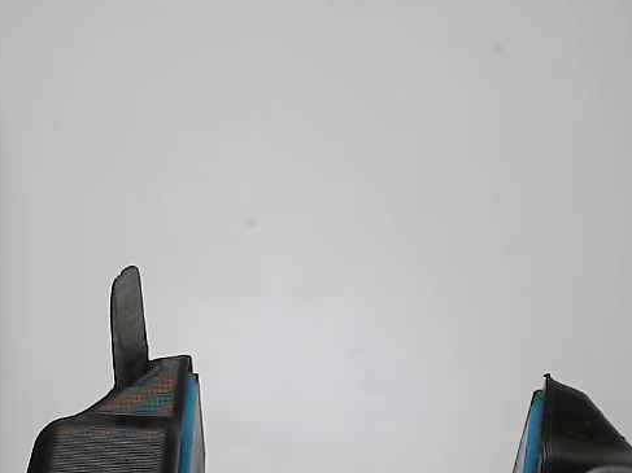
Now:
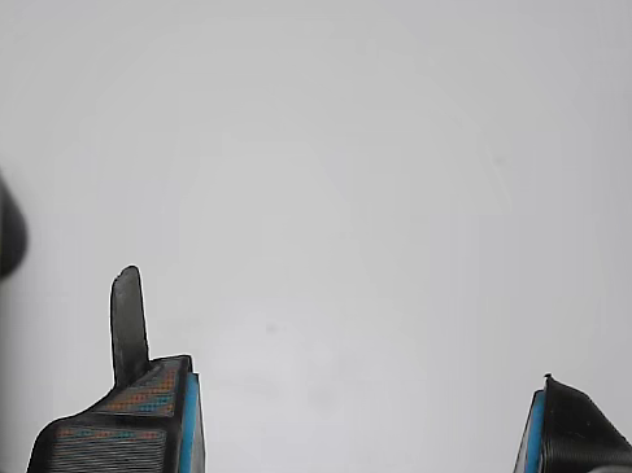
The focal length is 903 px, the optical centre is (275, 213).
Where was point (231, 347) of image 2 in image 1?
[203, 253]
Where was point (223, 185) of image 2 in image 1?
[193, 86]
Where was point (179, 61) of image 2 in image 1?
out of view
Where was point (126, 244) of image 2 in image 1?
[89, 150]
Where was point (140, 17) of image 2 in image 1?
out of view
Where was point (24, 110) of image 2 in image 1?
out of view
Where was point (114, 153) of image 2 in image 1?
[78, 61]
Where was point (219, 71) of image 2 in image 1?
out of view
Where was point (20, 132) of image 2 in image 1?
out of view
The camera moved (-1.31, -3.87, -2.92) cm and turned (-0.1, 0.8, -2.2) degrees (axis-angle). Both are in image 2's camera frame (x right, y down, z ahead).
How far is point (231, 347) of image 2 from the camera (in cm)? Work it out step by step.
In image 1: (203, 253)
Lens distortion: small
Corrected for the turn = (203, 253) rotated by (0.1, -0.8, 2.2) degrees = (189, 248)
Disparity in y = 248 - 347 = -99 px
Pixels from centre = 248 - 213 = 35 px
Depth = (focal length * move down - pixels from centre * move ahead) / disparity = (903 * (-3.87) - 35 * (-2.92)) / (-99) = (-3494.61 - (-102.2)) / (-99) = -3392.41 / (-99) = 34.3 cm
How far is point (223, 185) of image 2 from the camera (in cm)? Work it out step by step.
In image 1: (193, 86)
Lens distortion: small
Corrected for the turn = (193, 86) rotated by (0.1, -0.8, 2.2) degrees = (185, 81)
Disparity in y = 81 - 185 = -104 px
Pixels from centre = 81 - 213 = -132 px
Depth = (focal length * move down - pixels from centre * move ahead) / disparity = (903 * (-3.87) - (-132) * (-2.92)) / (-104) = (-3494.61 - 385.44) / (-104) = -3880.05 / (-104) = 37.3 cm
